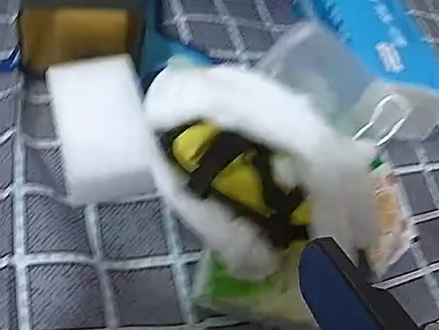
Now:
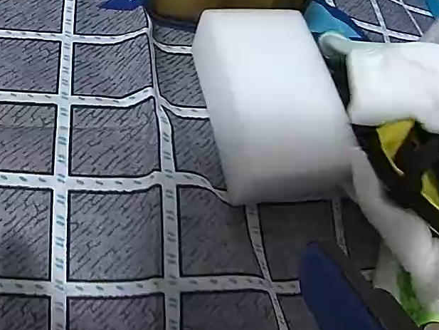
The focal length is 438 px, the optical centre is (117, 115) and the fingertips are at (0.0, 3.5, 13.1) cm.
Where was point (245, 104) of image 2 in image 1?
[70, 132]
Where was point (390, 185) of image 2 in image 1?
[189, 182]
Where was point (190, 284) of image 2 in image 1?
[32, 259]
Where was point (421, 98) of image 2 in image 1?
[204, 111]
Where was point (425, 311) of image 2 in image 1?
[236, 280]
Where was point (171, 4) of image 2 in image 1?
[42, 64]
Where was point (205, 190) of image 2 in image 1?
[45, 196]
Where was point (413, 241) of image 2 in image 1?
[214, 223]
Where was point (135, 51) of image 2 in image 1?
[8, 103]
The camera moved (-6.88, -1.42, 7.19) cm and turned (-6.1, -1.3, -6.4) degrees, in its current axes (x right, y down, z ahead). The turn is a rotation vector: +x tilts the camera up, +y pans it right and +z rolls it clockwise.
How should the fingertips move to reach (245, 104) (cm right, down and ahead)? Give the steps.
Match in image 1: (70, 132)
Lens distortion: small
With the camera's turn undone = (70, 132) rotated by (6.1, 1.3, 6.4) degrees = (81, 81)
Disparity in x = 81 - 245 = -164 px
Pixels from centre = 81 - 117 = -36 px
Depth = (focal length * move right - pixels from centre * move ahead) / disparity = (438 * (-6.88) - (-36) * 7.19) / (-164) = (-3013.44 - (-258.84)) / (-164) = -2754.6 / (-164) = 16.8 cm
Right of the camera = (x - centre x) * depth / focal length = (245 - 117) * 16.8 / 438 = 4.9 cm
Down from the camera = (y - centre y) * depth / focal length = (104 - 115) * 16.8 / 438 = -0.4 cm
From the fingertips = (right, down, depth) - fingertips = (4.9, -0.4, 16.8) - (0.0, 3.5, 13.1) = (4.9, -3.9, 3.7) cm
Would the fingertips close on that exact spot? no
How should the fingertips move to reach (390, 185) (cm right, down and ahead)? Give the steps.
Match in image 1: (189, 182)
Lens distortion: too large to triangulate
Estimated depth ~ 14.2 cm
Right of the camera ~ 10.4 cm
Down from the camera ~ 2.7 cm
From the fingertips = (right, down, depth) - fingertips = (10.4, 2.7, 14.2) - (0.0, 3.5, 13.1) = (10.4, -0.8, 1.1) cm
Would the fingertips close on that exact spot? no
